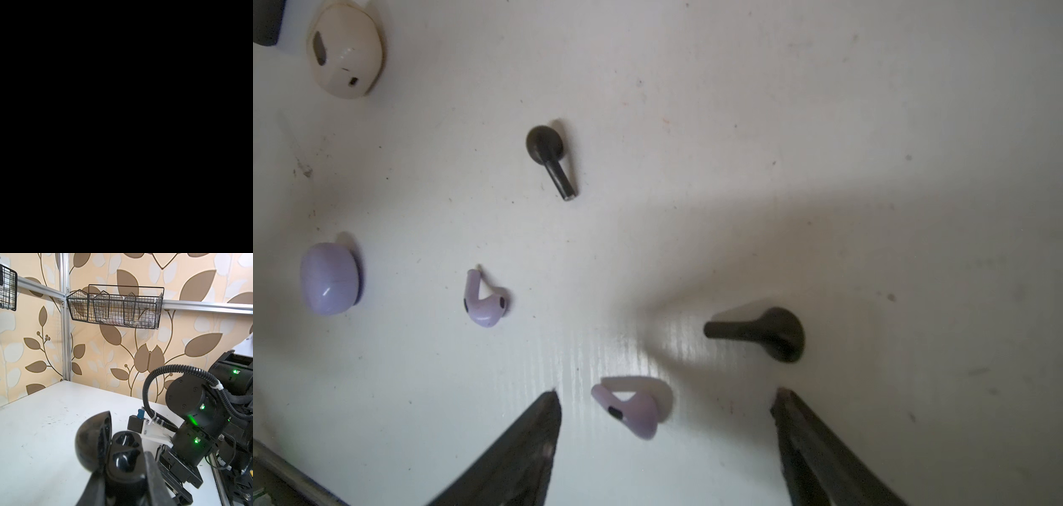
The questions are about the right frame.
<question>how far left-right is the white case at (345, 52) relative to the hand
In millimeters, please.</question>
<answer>From here, 191 millimeters left.</answer>
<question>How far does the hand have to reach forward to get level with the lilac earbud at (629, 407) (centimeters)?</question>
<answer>1.0 centimeters along the approach axis.</answer>
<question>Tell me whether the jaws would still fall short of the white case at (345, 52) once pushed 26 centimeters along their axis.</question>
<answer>no</answer>
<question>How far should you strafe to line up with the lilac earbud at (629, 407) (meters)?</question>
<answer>Roughly 0.014 meters left for the lilac earbud at (629, 407).</answer>
